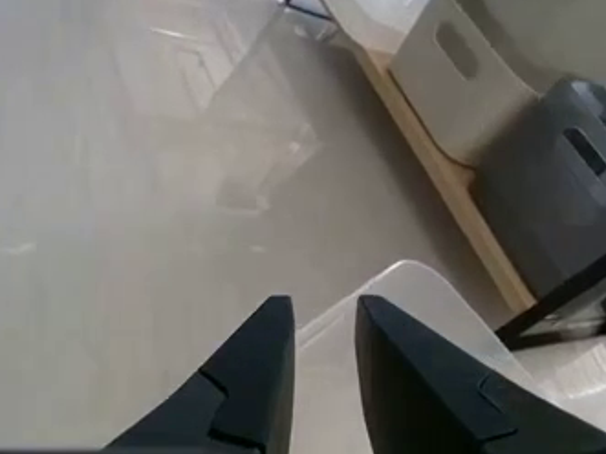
From the surface at x=107, y=130 to the surface at x=152, y=0 it is 181 mm.
From the surface at x=482, y=55 to the surface at x=403, y=163 it is 117 mm.
From the surface at x=383, y=19 to the surface at x=462, y=105 it is 143 mm.
The surface at x=462, y=105 has a depth from the camera of 465 mm.
Ranking the surface at x=403, y=163 and the surface at x=107, y=130 by depth, the farther comes out as the surface at x=403, y=163.
For the surface at x=482, y=55 versus the surface at x=383, y=19, closer to the camera is the surface at x=482, y=55.
The photo places the surface at x=487, y=123 at a depth of 451 mm.
